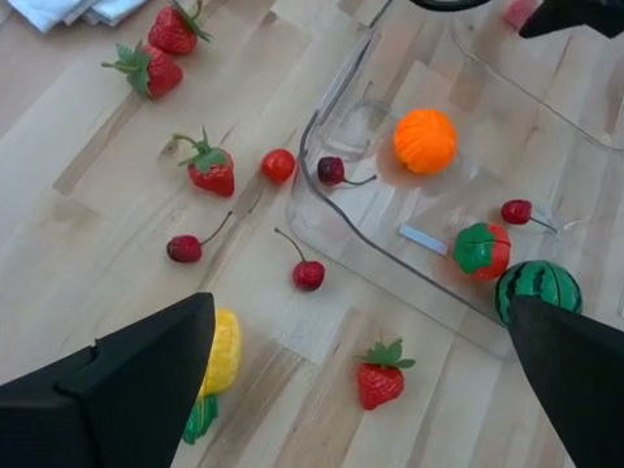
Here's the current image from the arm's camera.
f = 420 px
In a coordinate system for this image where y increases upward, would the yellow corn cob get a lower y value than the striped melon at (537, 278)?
yes

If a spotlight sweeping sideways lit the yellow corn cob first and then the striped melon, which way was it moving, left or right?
right

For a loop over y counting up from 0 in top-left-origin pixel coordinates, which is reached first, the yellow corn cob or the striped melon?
the striped melon

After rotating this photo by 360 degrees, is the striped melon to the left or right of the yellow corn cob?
right

